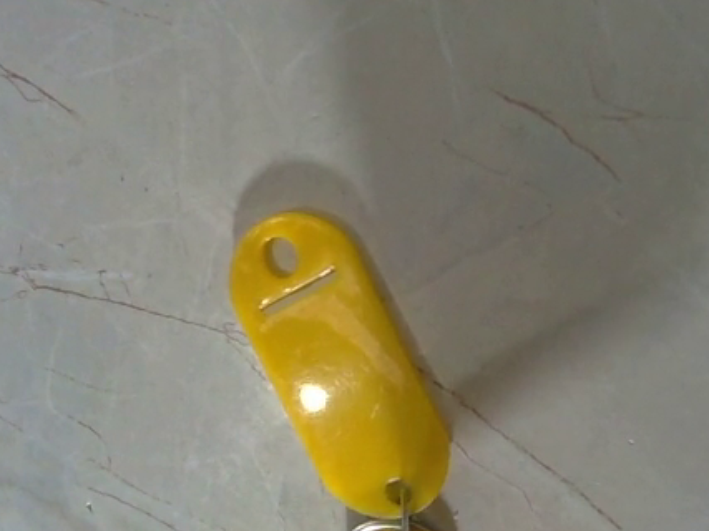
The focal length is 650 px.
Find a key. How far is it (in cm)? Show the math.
Position in the image: (341, 375)
Endpoints: (268, 217), (395, 479)
Size in the image = √((395 - 268)² + (479 - 217)²) = 291 px
Real size ≈ 4.3 cm
Distance from the camera = focal length × real size / size in the image = 650 × 4.3 / 291 = 9.6 cm
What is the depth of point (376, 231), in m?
0.093
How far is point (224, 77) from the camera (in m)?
0.094
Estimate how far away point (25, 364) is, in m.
0.119
